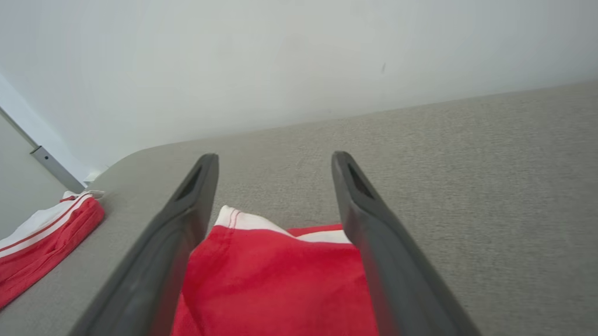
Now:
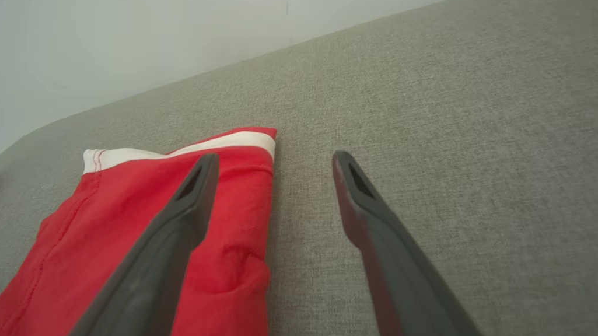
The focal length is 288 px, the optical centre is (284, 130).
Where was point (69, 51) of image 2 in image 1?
[176, 86]
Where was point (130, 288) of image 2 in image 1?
on the gripper
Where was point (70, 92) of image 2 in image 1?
[170, 119]
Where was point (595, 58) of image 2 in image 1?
out of view
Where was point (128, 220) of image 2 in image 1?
[256, 301]
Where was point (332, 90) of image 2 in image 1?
[450, 185]
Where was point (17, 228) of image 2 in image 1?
hidden
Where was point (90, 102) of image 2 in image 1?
[184, 130]
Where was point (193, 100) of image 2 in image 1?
[295, 161]
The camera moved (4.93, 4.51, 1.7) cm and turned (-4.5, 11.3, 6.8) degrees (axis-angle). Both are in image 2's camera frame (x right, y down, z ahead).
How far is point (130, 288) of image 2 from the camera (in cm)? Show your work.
In image 1: it moves with the camera, so can't triangulate
Depth by eye ≈ 5.9 cm
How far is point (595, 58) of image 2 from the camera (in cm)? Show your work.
In image 1: out of view, so can't triangulate
Depth by eye ≈ 16.9 cm
